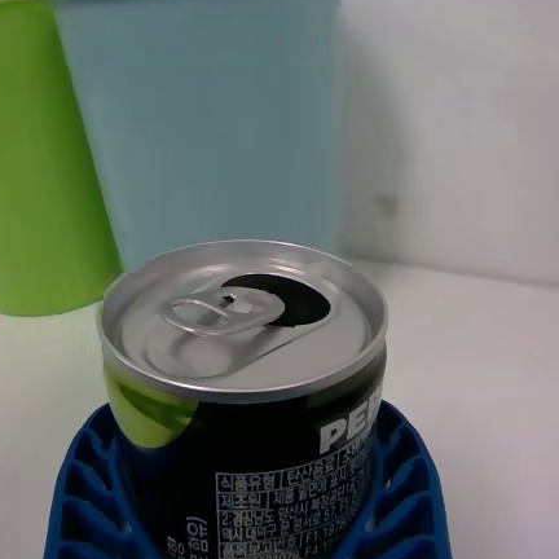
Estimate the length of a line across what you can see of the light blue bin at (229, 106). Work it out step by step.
True size ≈ 13.5 cm
Edge pixels: (89, 136), (334, 106)
Size in the image = √((334 − 89)² + (136 − 106)²) = 247 px
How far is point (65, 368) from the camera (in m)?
0.345
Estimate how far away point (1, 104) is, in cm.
31.8
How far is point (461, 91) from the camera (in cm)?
33.7
